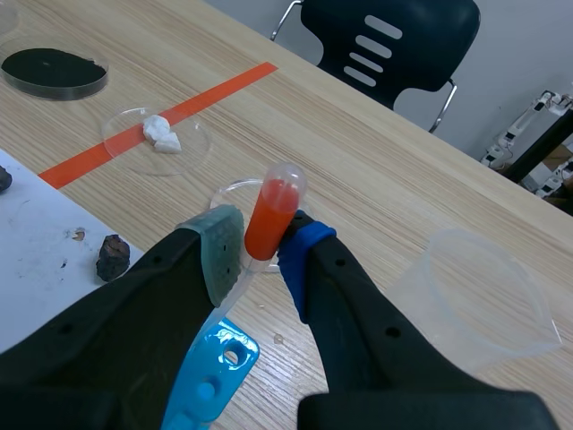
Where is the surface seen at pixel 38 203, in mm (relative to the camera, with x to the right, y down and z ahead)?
(-174, -6, 237)

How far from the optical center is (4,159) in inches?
9.88

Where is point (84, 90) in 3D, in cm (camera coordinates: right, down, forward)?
(-18.8, -11.1, 31.3)

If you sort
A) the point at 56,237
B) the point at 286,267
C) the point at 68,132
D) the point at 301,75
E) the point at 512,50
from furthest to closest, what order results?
the point at 512,50, the point at 301,75, the point at 68,132, the point at 56,237, the point at 286,267

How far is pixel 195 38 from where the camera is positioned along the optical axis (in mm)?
449

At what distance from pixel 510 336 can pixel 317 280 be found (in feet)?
0.55

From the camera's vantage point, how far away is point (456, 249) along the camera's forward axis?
213 millimetres

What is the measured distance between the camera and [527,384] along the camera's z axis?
0.27m

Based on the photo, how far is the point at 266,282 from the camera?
0.837 ft

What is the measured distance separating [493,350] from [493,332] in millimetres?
37

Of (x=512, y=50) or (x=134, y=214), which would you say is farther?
(x=512, y=50)

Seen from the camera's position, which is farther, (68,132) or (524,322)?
(68,132)

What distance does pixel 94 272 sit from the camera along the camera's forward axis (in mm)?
220

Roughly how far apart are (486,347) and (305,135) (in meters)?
0.28

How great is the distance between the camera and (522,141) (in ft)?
5.01

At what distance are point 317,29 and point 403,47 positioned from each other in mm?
244

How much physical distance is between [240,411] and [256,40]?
46.9 cm

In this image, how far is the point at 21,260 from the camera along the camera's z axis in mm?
211

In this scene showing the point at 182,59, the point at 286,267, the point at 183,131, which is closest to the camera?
the point at 286,267

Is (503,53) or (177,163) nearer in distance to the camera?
(177,163)

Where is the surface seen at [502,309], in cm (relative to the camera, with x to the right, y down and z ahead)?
(12.6, 5.8, 20.8)

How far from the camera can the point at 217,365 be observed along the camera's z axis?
0.14 m

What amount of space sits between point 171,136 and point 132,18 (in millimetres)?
239
